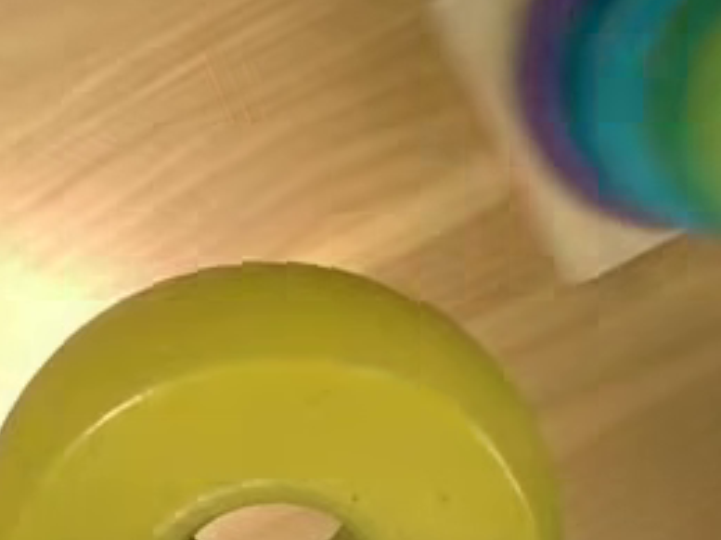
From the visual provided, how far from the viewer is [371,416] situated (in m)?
0.08

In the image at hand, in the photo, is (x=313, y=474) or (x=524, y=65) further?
(x=524, y=65)

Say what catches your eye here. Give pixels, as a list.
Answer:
- yellow ring (271, 352)

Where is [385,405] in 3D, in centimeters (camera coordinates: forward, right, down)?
(7.9, 0.2, 1.0)

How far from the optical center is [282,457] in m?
0.08

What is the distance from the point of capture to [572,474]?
12.73 inches

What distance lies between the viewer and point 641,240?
289 mm

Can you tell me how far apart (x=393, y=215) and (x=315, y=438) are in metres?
0.22

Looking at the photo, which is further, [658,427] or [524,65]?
[658,427]

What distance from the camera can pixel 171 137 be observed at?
28.9 centimetres

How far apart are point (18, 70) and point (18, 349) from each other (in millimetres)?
77

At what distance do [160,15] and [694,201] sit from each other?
0.15m

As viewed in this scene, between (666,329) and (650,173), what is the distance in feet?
0.36

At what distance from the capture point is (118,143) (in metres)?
0.29

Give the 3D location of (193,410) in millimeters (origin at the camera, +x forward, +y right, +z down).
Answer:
(78, -12, 10)

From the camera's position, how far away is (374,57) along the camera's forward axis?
0.29 metres

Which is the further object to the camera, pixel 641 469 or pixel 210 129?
pixel 641 469

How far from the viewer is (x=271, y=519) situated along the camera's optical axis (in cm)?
31.6
